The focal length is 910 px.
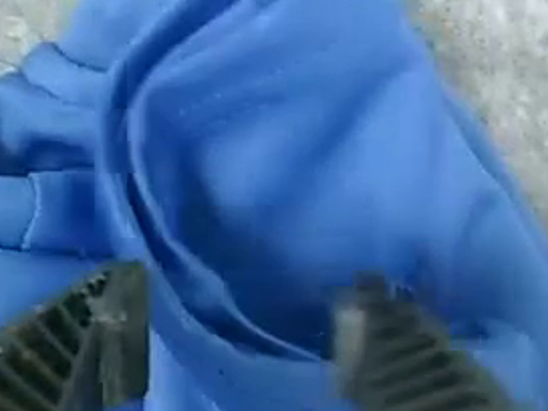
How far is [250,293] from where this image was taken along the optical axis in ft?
0.538

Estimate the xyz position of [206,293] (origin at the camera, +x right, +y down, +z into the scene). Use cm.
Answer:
(-1.1, 1.5, 15.4)

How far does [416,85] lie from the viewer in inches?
6.32

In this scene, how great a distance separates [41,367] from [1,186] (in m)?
0.052

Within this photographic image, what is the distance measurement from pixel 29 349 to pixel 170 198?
5.2cm

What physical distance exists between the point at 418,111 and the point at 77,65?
0.061 m

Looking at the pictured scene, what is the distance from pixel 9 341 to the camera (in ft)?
0.356

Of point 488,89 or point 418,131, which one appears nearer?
point 418,131

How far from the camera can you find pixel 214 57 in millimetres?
152

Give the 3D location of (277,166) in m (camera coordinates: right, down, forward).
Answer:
(0.001, -0.007, 0.161)

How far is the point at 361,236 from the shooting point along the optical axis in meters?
0.165

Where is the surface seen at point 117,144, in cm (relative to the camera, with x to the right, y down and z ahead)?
(-2.6, -1.0, 15.2)

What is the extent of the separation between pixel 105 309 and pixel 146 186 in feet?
0.125

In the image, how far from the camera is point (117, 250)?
153mm

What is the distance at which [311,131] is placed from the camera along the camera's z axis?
0.161 metres

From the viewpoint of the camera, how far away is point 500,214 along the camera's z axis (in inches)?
6.46

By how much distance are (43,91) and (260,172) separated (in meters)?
0.041

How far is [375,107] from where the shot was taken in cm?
16.1

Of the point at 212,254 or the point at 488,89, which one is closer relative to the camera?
the point at 212,254

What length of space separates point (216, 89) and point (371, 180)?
0.106 ft
